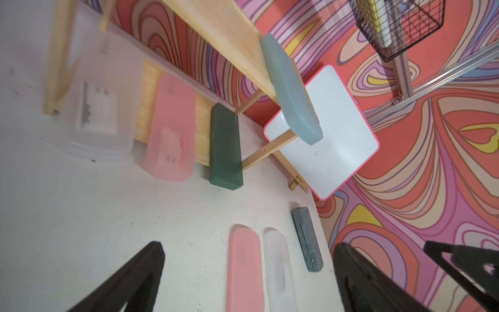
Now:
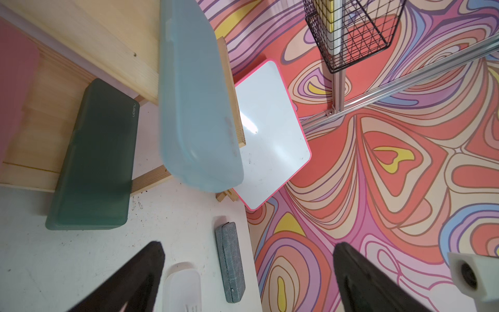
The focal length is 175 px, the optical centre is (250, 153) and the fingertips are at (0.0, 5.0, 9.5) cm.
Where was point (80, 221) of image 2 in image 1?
[224, 179]
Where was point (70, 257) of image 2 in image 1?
[217, 202]
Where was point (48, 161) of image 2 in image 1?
[205, 149]
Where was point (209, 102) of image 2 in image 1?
[298, 96]
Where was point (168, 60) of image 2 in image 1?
[278, 77]
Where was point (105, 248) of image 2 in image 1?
[230, 203]
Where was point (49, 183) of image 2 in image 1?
[206, 160]
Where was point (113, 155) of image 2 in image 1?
[231, 146]
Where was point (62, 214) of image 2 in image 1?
[216, 174]
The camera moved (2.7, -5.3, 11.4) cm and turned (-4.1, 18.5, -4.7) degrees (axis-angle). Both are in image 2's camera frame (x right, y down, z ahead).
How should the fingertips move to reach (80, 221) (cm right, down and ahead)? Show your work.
Match in image 1: (224, 179)
Lens distortion: small
Corrected for the turn = (224, 179) rotated by (4.1, -18.5, 4.7) degrees = (160, 163)
Shift in x = 160 - 80 = 80 px
Pixels from centre = 160 - 250 = -90 px
Depth = (focal length · move right - pixels from centre · move ahead) / shift = (175 · 2.7 - (-90) · 11.4) / 80 = (472.5 - (-1026)) / 80 = 1498.5 / 80 = 18.7 cm
Right of the camera ≈ -18.2 cm
Down from the camera ≈ 6.9 cm
From the fingertips = (right, down, depth) - fingertips = (-18.2, 6.9, 18.7) - (0.0, 5.0, 9.5) = (-18.2, 1.9, 9.2) cm
Is that point where the fingertips would close? no
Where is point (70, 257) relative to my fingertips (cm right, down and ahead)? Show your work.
Match in image 1: (217, 202)
Lens distortion: small
Corrected for the turn = (217, 202) rotated by (4.1, -18.5, 4.7) degrees = (150, 188)
Shift in x = 150 - 70 = 80 px
Pixels from centre = 150 - 250 = -100 px
Depth = (focal length · move right - pixels from centre · move ahead) / shift = (175 · 2.7 - (-100) · 11.4) / 80 = (472.5 - (-1140)) / 80 = 1612.5 / 80 = 20.2 cm
Right of the camera ≈ -20.9 cm
Down from the camera ≈ 11.3 cm
From the fingertips = (right, down, depth) - fingertips = (-20.9, 11.3, 20.2) - (0.0, 5.0, 9.5) = (-20.9, 6.3, 10.7) cm
Is that point where the fingertips would close? no
